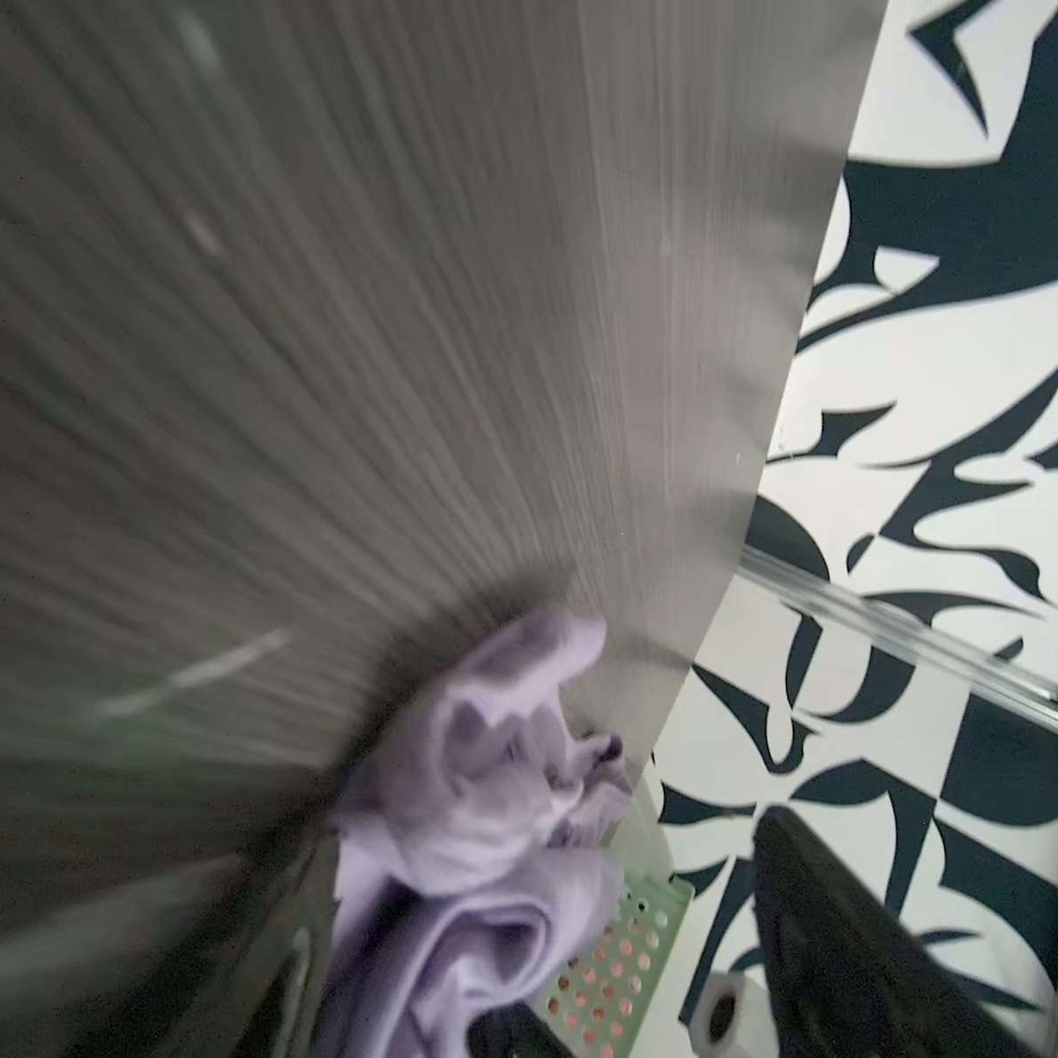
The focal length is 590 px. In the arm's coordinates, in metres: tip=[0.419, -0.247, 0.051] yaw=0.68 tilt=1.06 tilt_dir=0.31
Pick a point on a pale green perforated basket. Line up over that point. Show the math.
Pale green perforated basket: pixel (624, 971)
Spot straight below the gripper: (405, 763)
Error right in the picture: about 0.080 m
Error up in the picture: about -0.432 m
Picture right, in the arm's axes = (cos(yaw), sin(yaw)) = (cos(0.68), sin(0.68)) = (0.778, 0.629)
Picture up, in the arm's axes = (-sin(yaw), cos(yaw)) = (-0.629, 0.778)
Move = error right * picture right + error up * picture up = 0.080 * (0.778, 0.629) + (-0.432) * (-0.629, 0.778) = (0.334, -0.286) m
Target = tip + move = (0.419, -0.247) + (0.334, -0.286) = (0.753, -0.533) m
Length of the move = sqrt(0.334^2 + (-0.286)^2) = 0.440 m
Lined up to begin with (within 0.02 m)? 0.440 >= 0.02, so no
